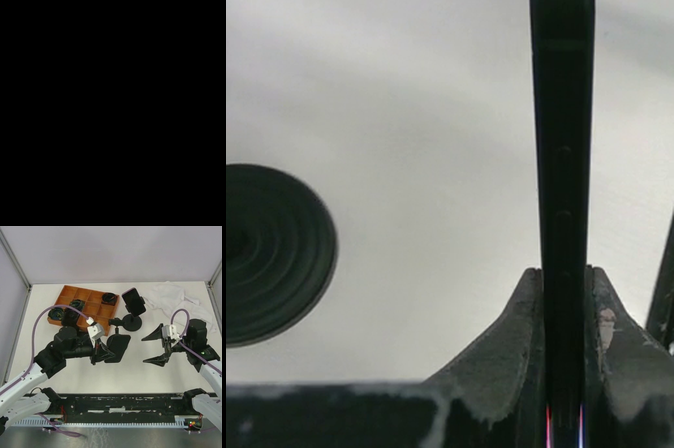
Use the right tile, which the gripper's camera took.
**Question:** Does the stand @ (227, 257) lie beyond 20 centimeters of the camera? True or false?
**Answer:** True.

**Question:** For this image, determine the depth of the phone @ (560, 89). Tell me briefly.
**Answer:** Depth: 7.1 centimeters.

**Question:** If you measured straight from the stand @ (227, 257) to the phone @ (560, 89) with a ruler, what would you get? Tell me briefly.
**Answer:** I get 32.0 centimeters.

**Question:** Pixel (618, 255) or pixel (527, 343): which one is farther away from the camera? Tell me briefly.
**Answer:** It would be pixel (618, 255).

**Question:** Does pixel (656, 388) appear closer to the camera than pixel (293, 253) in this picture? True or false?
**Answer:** True.

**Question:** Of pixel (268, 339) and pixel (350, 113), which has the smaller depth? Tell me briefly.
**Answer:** I'd say pixel (268, 339).

